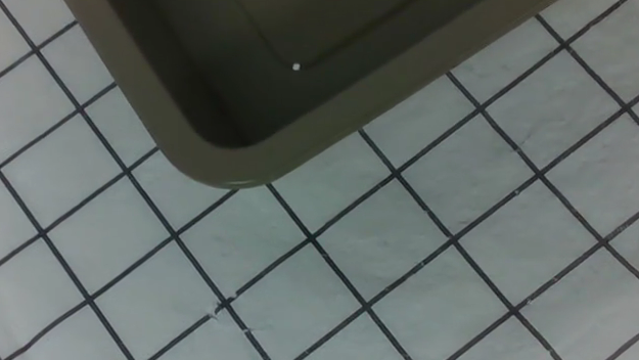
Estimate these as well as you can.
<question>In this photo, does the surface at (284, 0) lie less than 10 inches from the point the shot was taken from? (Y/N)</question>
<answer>N.</answer>
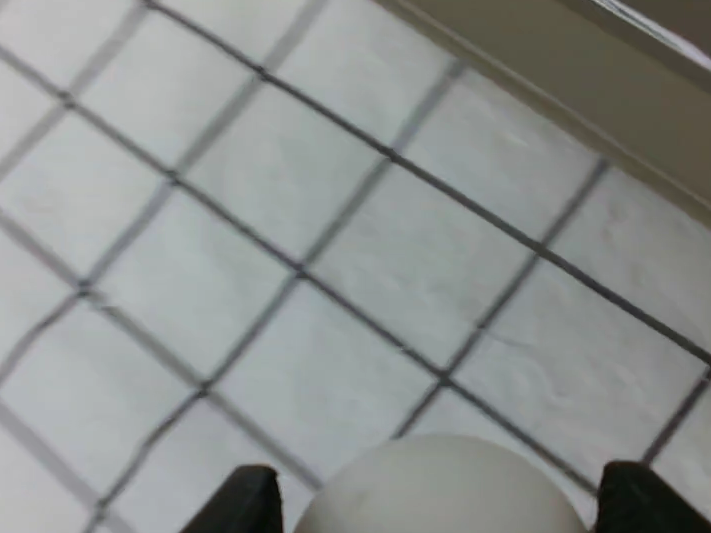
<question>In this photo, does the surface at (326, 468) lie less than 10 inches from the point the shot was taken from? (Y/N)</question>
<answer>Y.</answer>
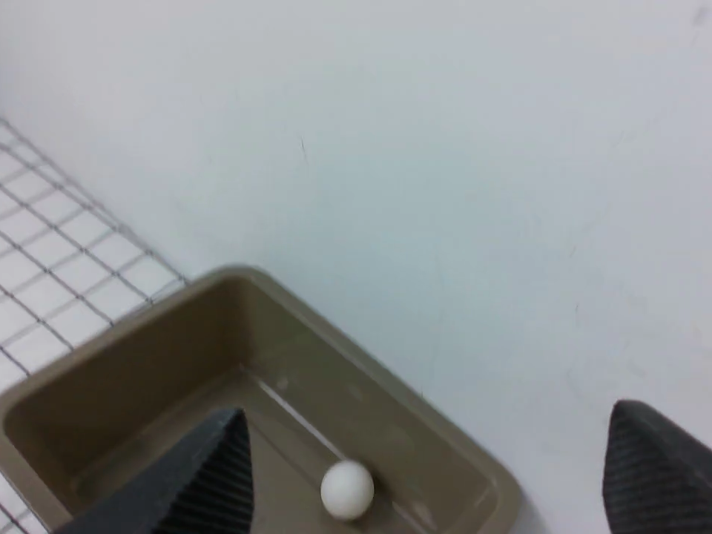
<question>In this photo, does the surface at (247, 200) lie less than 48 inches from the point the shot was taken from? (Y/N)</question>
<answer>Y.</answer>
